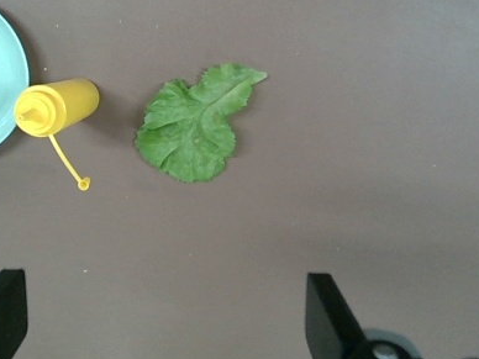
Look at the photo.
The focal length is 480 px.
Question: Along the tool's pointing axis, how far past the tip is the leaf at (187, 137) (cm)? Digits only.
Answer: 39.7

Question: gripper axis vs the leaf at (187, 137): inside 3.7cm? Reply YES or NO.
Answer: YES

